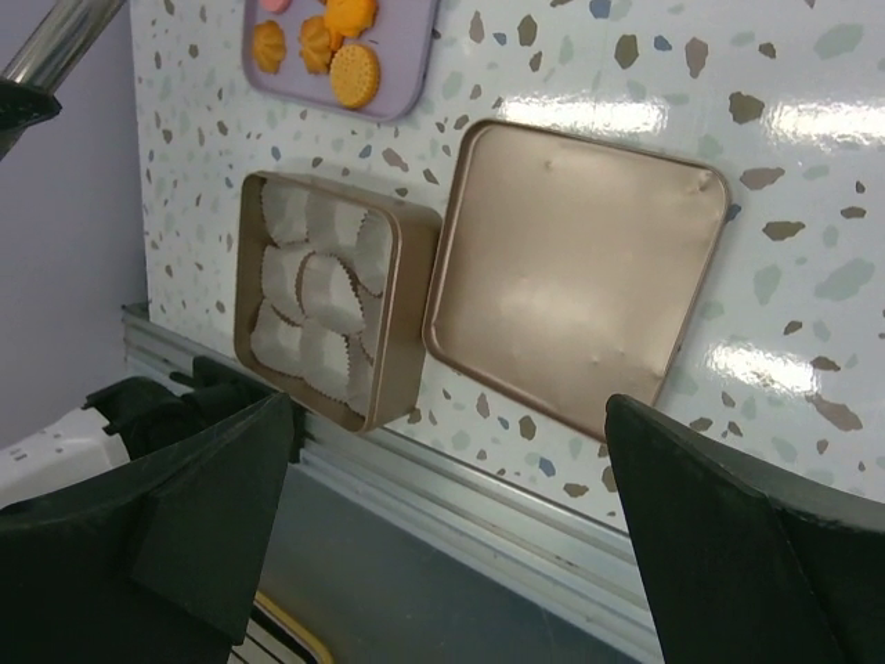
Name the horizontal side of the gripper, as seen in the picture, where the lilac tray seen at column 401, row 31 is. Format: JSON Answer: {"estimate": "left"}
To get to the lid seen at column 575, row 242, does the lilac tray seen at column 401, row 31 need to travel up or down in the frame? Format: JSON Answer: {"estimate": "down"}
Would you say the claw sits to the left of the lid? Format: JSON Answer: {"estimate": true}
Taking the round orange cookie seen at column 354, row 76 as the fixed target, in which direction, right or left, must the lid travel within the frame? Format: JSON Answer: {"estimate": "left"}
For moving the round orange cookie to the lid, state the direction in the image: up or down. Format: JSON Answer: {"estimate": "down"}
